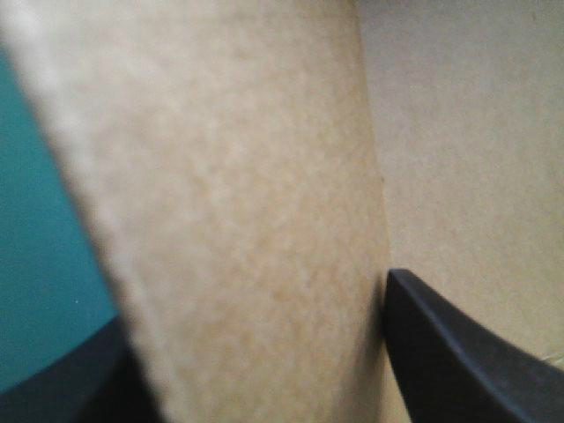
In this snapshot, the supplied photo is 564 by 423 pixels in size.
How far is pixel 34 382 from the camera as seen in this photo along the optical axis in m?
0.071

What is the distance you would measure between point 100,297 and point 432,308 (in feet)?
0.988

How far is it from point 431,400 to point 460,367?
19 millimetres

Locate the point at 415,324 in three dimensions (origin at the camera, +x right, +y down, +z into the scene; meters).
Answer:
(0.030, 0.029, 0.095)

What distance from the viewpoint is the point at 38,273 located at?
0.339 meters

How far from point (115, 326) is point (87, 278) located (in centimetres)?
27.6

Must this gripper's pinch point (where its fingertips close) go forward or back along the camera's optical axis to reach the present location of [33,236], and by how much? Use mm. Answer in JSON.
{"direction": "forward", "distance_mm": 230}

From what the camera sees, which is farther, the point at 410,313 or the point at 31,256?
the point at 31,256

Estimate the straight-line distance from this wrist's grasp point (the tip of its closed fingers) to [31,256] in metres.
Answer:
0.297

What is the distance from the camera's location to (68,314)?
0.329 metres

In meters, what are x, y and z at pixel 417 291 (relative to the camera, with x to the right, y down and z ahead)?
(0.032, 0.023, 0.101)

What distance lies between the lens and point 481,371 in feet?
0.231

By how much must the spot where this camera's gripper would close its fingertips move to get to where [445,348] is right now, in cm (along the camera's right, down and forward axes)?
(2.9, -0.2, -3.9)

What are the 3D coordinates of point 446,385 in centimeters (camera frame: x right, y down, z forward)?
(3.1, 3.6, 8.1)

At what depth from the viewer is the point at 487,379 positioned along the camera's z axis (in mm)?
68

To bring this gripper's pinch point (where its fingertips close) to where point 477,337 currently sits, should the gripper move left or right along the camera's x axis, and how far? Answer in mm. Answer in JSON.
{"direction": "right", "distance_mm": 35}

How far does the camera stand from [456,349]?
0.078m

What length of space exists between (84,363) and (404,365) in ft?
0.230

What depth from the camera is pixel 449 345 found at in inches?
3.15

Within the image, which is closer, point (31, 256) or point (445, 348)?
point (445, 348)

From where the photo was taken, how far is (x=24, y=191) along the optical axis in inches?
14.35

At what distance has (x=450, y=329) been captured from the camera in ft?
0.278
